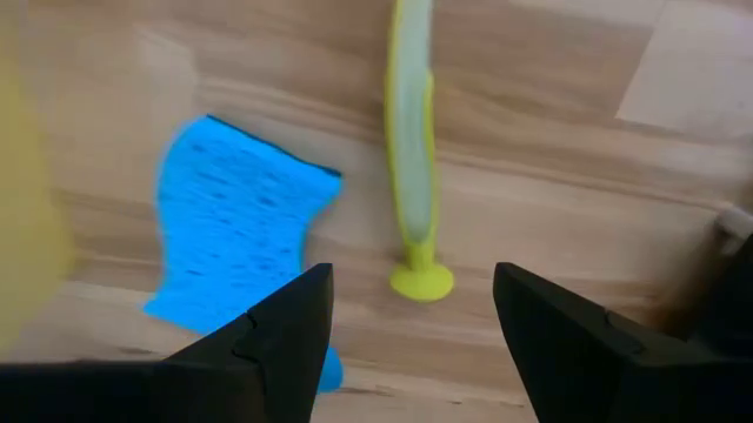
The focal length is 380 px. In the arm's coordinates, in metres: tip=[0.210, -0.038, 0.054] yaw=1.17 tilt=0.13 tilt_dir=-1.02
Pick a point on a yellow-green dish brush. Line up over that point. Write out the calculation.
Yellow-green dish brush: at (412, 176)
Spot straight below the gripper: (419, 191)
Error right in the image ≈ -0.004 m
Error up in the image ≈ 0.006 m
Image right, in the arm's axes = (cos(yaw), sin(yaw)) = (cos(1.17), sin(1.17)) = (0.390, 0.921)
Image up, in the arm's axes = (-sin(yaw), cos(yaw)) = (-0.921, 0.390)
Move = error right × image right + error up × image up = -0.004 × (0.390, 0.921) + 0.006 × (-0.921, 0.390) = (-0.007, -0.001) m
Goal = tip + move = (0.210, -0.038) + (-0.007, -0.001) = (0.203, -0.039) m
Distance to move = √((-0.007)² + (-0.001)²) = 0.007 m
Lined up before the move (within 0.02 m)? 0.007 < 0.02, so yes
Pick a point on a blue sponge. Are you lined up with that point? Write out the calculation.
Blue sponge: at (241, 253)
Spot straight below the gripper: (419, 191)
Error right in the image ≈ -0.078 m
Error up in the image ≈ -0.029 m
Image right, in the arm's axes = (cos(yaw), sin(yaw)) = (cos(1.17), sin(1.17)) = (0.390, 0.921)
Image up, in the arm's axes = (-sin(yaw), cos(yaw)) = (-0.921, 0.390)
Move = error right × image right + error up × image up = -0.078 × (0.390, 0.921) + (-0.029) × (-0.921, 0.390) = (-0.004, -0.083) m
Goal = tip + move = (0.210, -0.038) + (-0.004, -0.083) = (0.206, -0.121) m
Distance to move = √((-0.004)² + (-0.083)²) = 0.083 m
Lined up (within 0.02 m)? 0.083 ≥ 0.02, so no
